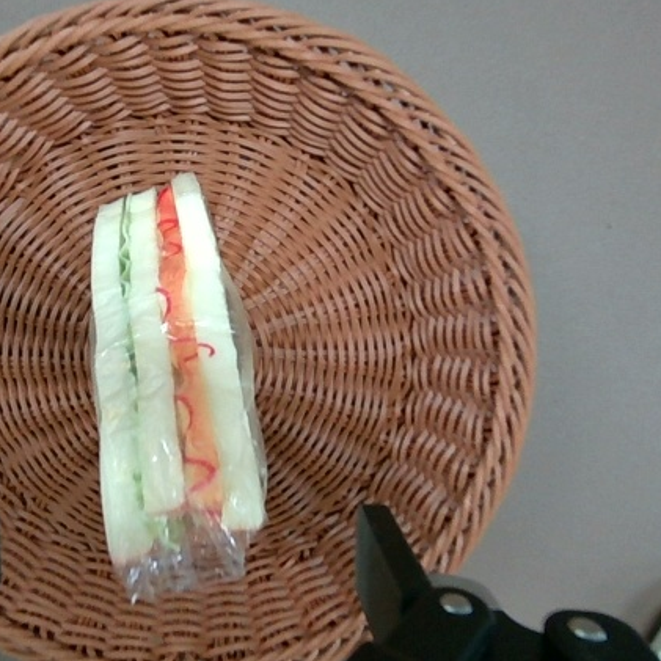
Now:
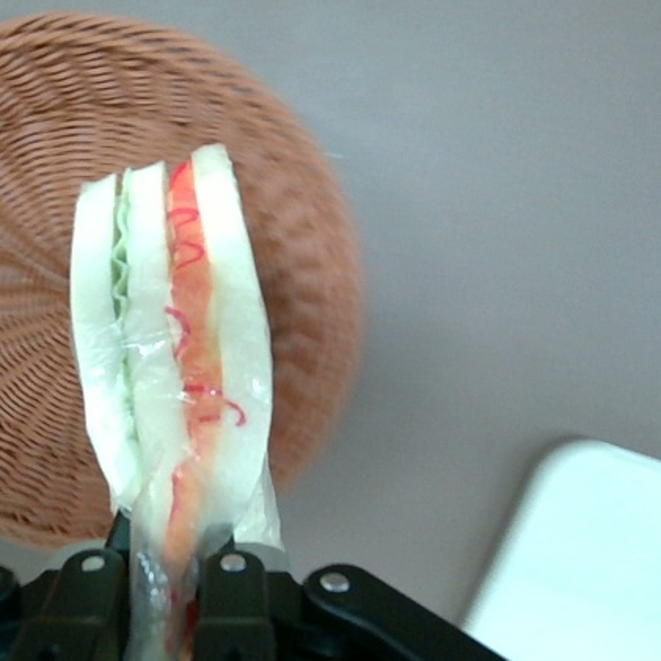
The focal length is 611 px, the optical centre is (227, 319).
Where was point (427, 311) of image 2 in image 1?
[564, 414]
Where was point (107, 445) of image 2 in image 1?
moved
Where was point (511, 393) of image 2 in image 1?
[646, 521]
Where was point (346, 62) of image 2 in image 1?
[512, 111]
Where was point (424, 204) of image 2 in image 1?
[578, 289]
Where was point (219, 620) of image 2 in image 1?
on the gripper
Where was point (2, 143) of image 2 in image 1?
[84, 148]
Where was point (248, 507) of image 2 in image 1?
moved
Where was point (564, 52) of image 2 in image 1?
out of view
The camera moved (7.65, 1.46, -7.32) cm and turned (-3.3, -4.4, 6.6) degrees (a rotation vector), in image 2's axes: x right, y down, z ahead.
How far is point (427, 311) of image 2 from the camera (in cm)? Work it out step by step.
In image 1: (564, 414)
Lens distortion: small
Without the rotation = (564, 414) rotated by (3.3, 4.4, -6.6) degrees = (633, 338)
Disparity in x = 633 - 427 = 206 px
Pixels from centre = 633 - 227 = 406 px
Depth = (focal length × move right - pixels from centre × move ahead) / disparity = (611 × 7.65 - 406 × (-7.32)) / 206 = (4674.15 - (-2971.92)) / 206 = 7646.07 / 206 = 37.1 cm
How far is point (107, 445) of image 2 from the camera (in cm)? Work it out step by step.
In image 1: it moved, so can't triangulate
Depth ≈ 15.1 cm
